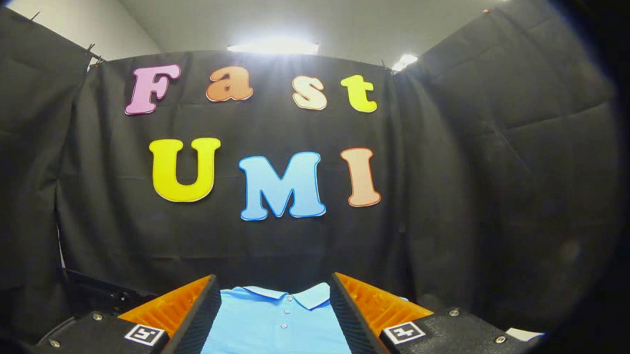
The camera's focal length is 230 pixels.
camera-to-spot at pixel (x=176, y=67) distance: 93.1 cm
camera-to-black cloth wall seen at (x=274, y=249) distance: 89.2 cm
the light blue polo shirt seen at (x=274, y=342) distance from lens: 23.9 cm
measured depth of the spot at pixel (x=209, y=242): 84.3 cm
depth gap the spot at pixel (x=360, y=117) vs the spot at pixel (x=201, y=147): 20.7 cm
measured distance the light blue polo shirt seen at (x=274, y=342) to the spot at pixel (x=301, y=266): 67.4 cm
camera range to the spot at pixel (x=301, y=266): 89.5 cm
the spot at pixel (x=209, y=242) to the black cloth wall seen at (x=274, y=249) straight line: 26.6 cm
